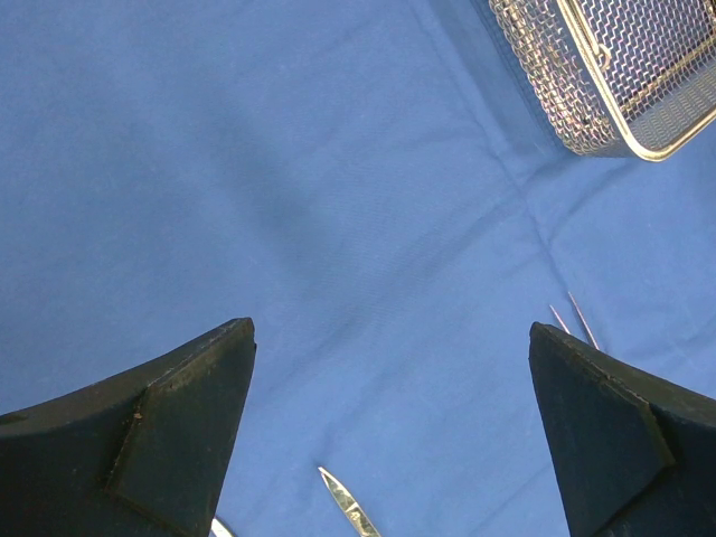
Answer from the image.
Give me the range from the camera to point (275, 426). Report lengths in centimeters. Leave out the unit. 30.2
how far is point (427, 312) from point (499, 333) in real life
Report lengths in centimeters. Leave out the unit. 5.8
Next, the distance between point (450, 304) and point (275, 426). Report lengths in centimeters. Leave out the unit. 13.5
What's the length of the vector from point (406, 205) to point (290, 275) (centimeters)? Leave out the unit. 8.5
